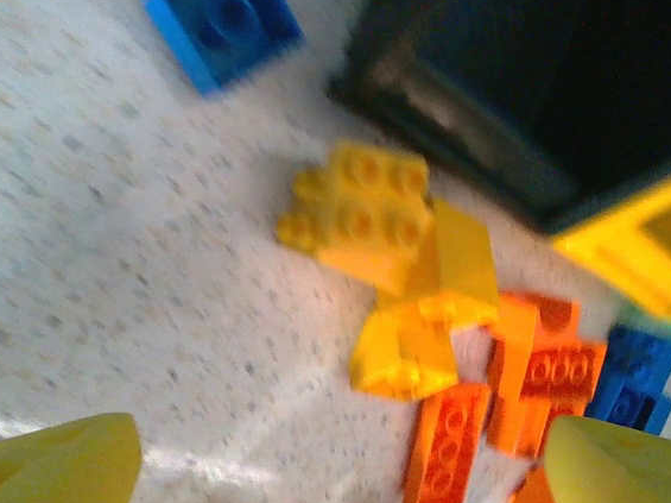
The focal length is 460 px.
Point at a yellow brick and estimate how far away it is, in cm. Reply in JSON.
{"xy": [451, 287], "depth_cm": 15.4}
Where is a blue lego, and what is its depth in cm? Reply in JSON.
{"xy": [220, 27], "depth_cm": 13.0}
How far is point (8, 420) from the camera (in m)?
0.139
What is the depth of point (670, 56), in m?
0.177
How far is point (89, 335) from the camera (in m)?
0.145
